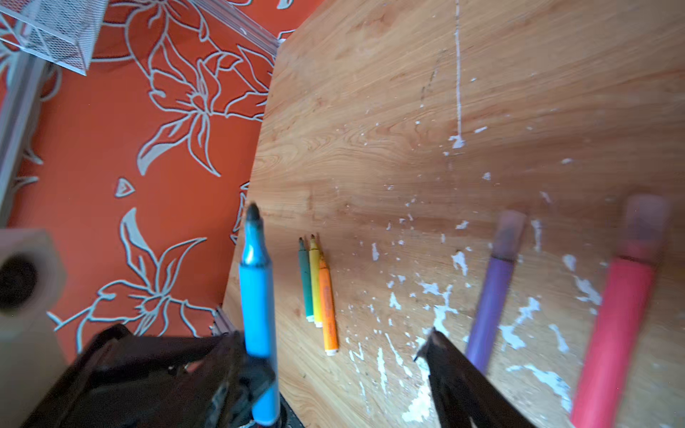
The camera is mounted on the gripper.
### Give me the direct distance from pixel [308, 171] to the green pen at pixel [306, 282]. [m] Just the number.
0.184

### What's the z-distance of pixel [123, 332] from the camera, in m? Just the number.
0.146

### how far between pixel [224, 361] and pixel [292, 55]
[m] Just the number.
0.677

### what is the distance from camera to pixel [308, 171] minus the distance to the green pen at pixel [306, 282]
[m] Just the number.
0.082

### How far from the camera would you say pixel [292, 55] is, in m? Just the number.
0.612

